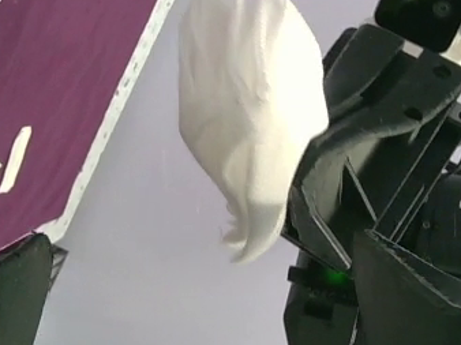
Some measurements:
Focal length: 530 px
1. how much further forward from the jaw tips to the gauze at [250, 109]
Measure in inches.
0.3
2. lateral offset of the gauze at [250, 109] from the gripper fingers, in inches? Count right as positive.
0.5
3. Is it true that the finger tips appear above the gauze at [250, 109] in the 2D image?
no
